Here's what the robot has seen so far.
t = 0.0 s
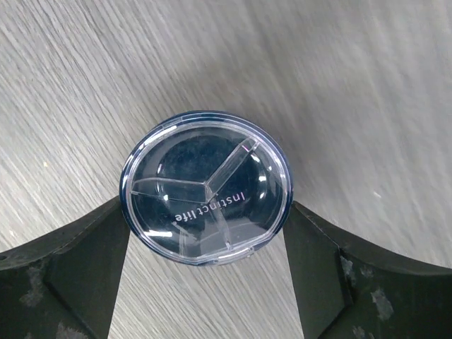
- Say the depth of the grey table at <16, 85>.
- It's roughly 15 centimeters from the lens.
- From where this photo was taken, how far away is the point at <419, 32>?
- The camera is 14 centimeters from the point at <419, 32>.
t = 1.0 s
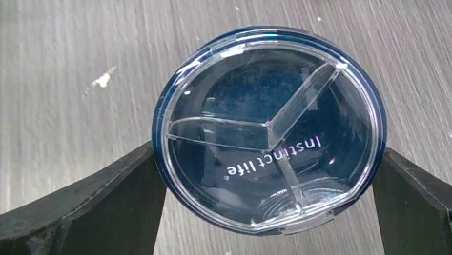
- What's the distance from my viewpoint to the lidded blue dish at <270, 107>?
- Somewhere near 13 centimeters.
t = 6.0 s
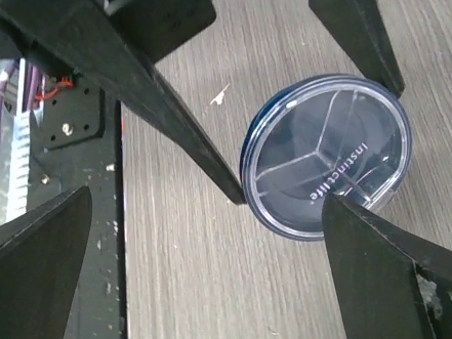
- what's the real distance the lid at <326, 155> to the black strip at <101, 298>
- My estimate is 26 centimeters.
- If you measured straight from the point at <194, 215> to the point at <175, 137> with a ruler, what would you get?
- Close to 20 centimeters.
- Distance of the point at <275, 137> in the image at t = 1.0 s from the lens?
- It's roughly 13 centimeters from the lens.
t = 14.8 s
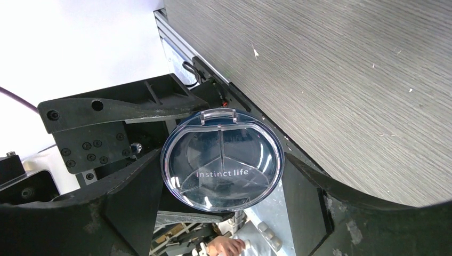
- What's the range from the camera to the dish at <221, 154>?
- Roughly 13 centimeters.
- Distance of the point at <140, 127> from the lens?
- 21 centimeters from the camera.
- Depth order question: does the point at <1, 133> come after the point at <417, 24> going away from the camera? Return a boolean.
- true
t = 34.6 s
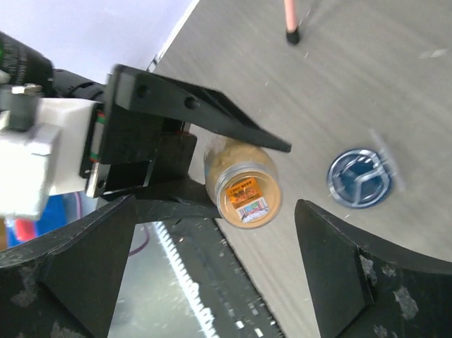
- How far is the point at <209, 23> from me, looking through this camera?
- Its depth is about 59 centimeters.
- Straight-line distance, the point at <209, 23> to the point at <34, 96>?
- Roughly 52 centimeters.
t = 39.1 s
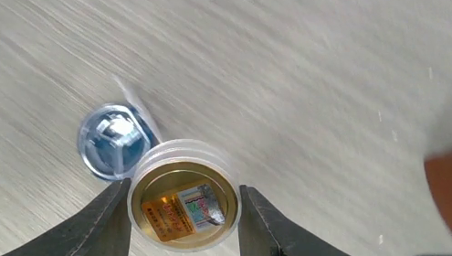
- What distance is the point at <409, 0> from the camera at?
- 37 centimeters from the camera.
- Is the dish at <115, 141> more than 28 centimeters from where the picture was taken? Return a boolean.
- true
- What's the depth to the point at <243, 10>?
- Approximately 39 centimeters.
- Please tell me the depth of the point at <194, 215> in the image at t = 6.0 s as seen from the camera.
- It's roughly 36 centimeters from the lens.
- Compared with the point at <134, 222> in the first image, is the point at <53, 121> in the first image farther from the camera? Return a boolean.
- true
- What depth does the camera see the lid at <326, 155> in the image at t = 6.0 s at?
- That's 19 centimeters.
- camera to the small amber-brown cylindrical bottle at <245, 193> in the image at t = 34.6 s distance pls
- About 18 centimeters from the camera.
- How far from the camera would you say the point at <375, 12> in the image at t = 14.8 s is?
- 18 centimeters from the camera.
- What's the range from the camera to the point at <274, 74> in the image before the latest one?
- Around 48 centimeters.
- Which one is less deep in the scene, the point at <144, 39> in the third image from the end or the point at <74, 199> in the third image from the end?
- The point at <74, 199> in the third image from the end is nearer the lens.
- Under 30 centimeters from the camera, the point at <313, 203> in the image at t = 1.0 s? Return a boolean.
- true
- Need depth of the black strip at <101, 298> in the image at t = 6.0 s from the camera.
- Roughly 36 centimeters.
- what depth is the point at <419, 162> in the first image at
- About 16 centimeters.
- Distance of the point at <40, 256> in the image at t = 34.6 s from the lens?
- The camera is 8 centimeters from the point at <40, 256> in the image at t = 34.6 s.
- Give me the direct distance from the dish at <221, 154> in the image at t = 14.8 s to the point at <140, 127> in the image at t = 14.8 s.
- I'd say 11 centimeters.
